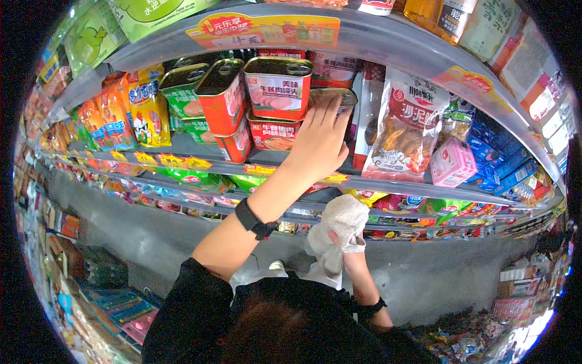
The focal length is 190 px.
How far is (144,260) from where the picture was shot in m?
1.197

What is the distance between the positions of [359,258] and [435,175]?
0.855 feet

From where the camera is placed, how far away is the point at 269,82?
0.760 feet

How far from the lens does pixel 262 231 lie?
9.93 inches

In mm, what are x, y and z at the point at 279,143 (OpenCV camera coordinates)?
(-35, -73, 361)

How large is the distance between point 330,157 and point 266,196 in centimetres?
10.4

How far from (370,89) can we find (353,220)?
0.790 ft

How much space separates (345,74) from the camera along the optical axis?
0.312m

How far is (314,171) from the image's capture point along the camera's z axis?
257 mm

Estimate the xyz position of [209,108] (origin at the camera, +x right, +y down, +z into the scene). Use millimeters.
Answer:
(-125, -103, 233)

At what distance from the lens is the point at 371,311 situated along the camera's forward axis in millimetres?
304

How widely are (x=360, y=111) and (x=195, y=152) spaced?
1.225 feet

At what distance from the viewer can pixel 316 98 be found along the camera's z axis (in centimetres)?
33.1

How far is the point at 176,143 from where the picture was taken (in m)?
0.391

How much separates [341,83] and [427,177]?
29.7 cm

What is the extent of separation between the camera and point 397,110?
0.280 meters

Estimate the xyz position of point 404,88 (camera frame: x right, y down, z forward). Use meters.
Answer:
(0.189, -0.162, 0.260)
